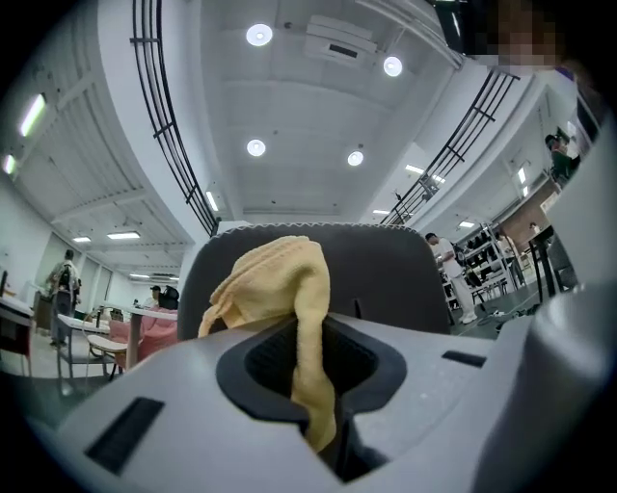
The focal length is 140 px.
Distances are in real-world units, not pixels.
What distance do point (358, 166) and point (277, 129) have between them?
3424mm

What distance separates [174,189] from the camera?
1.870 m

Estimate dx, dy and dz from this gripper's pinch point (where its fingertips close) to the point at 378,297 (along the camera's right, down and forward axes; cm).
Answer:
(7.0, 0.4, 3.4)

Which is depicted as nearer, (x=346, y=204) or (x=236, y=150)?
(x=236, y=150)

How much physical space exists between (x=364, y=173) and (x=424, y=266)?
6776mm

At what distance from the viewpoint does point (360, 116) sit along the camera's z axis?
3609mm

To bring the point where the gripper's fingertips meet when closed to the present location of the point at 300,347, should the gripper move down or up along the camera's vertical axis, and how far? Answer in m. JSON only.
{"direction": "down", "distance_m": 0.026}

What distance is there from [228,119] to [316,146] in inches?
119.31

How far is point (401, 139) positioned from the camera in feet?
13.000

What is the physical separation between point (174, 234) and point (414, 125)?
25.143 feet

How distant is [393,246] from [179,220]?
10.299 ft

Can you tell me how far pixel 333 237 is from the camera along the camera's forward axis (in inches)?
6.11

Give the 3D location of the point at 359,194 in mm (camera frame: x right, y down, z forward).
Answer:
(2640, -2560, 6898)

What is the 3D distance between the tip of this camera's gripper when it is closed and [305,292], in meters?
0.024

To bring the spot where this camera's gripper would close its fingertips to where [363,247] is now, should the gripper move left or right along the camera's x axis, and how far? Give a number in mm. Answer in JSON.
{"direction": "right", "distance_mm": 57}

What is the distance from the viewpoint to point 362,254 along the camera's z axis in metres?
0.156

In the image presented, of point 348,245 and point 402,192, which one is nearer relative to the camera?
point 348,245

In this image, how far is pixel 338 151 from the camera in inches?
189.72

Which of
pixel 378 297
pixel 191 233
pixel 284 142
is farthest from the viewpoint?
pixel 284 142

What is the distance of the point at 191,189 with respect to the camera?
8.897 feet

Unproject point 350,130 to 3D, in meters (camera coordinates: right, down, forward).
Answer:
(1.468, -3.855, 4.055)

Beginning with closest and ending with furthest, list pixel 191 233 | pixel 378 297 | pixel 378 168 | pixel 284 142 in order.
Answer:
pixel 378 297 → pixel 191 233 → pixel 284 142 → pixel 378 168

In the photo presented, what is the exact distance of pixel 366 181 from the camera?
606.7 cm

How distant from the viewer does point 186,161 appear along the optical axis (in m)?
2.293

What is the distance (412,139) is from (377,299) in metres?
6.385

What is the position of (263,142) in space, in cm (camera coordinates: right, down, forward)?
(-144.7, -345.3, 418.9)

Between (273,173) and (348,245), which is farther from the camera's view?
(273,173)
